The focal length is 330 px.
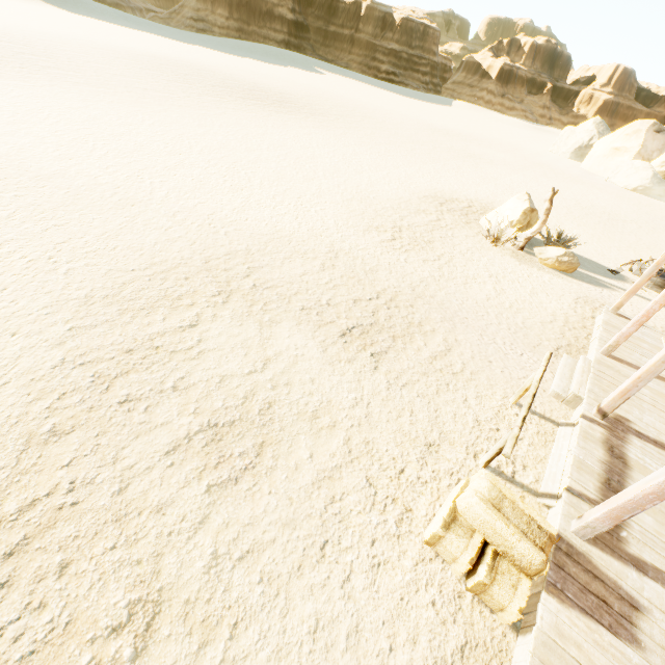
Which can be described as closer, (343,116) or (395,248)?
(395,248)

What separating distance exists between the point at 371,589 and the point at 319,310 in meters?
4.99

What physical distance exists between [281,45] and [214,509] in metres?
96.5

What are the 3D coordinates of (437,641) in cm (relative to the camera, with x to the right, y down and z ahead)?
(110, 322, 346)

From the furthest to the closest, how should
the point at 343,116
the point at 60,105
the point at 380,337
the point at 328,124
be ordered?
the point at 343,116 > the point at 328,124 > the point at 60,105 > the point at 380,337

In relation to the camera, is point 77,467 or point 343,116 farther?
point 343,116

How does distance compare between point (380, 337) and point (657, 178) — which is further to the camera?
point (657, 178)

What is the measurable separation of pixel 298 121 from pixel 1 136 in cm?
1718

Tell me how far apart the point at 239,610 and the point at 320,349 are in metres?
3.98

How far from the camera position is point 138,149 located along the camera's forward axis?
12.4 metres

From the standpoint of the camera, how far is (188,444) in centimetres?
446

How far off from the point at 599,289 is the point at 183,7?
94912 mm

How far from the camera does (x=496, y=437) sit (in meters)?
5.67

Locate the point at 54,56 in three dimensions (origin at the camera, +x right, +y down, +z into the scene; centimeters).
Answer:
(-1839, -1825, 2200)

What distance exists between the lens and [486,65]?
78.4 m

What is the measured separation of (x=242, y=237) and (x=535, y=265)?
33.7 feet

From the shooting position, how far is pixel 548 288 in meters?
10.8

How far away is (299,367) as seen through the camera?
5.93 m

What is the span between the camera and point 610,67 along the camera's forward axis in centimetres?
7781

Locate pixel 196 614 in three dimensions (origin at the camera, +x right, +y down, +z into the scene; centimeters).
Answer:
(-132, 274, 323)

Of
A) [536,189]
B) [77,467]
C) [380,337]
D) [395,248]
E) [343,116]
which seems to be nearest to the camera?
[77,467]

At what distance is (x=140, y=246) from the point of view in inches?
303

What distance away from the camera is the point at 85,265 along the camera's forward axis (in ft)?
22.2
